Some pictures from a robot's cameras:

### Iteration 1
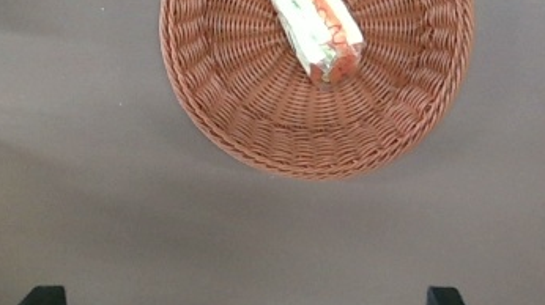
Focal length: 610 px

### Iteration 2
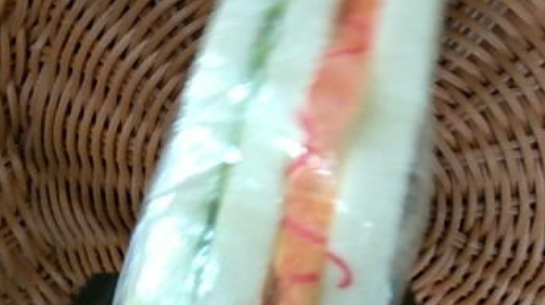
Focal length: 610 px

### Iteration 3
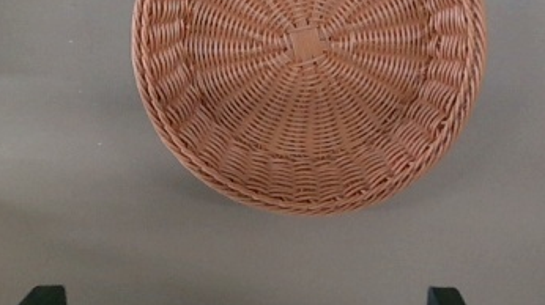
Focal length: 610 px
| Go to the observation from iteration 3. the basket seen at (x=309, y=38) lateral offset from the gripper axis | 2.5cm to the right |
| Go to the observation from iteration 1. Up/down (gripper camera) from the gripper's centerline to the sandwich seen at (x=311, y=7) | Up |
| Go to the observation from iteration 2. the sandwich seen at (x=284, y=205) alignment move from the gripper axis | 0.9cm to the right, then 3.6cm up |
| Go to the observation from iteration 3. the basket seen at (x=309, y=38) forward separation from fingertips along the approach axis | 39.6cm |
